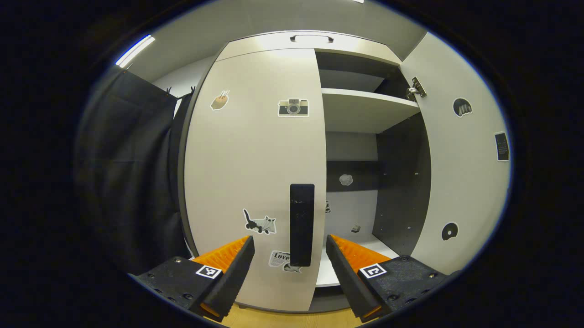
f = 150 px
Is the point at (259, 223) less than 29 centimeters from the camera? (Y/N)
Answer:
Y.
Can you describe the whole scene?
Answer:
A wide, fisheye view shows a pale cabinet with its right side open, revealing light shelves and a dark interior. Stickers decorate the doors, and a black curtain hangs to the left. Two black and orange gripper fingers with square markers reach in from the bottom.
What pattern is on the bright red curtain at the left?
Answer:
The curtain is black and looks plain.
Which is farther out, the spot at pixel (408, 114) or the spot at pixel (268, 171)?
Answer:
The spot at pixel (408, 114).
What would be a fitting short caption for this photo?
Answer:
Gripper facing a sticker-covered cabinet
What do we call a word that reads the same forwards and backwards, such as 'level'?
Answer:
It is called a palindrome.
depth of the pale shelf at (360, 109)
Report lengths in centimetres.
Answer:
28.4 centimeters.
